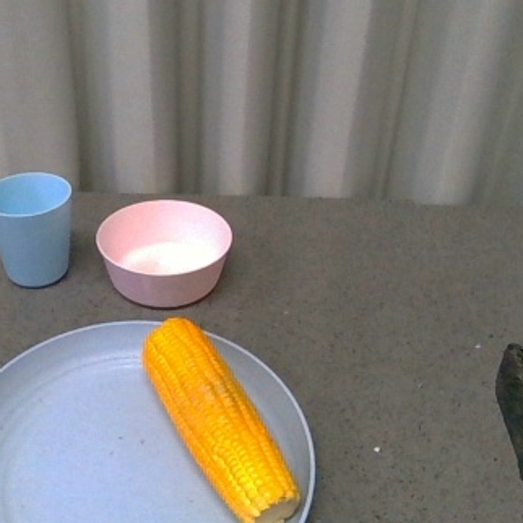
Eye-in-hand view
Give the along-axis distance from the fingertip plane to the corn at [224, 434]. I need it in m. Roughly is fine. 0.19
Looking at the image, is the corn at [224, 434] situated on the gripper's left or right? right
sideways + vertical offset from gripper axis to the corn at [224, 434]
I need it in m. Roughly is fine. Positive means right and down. 0.03, 0.23
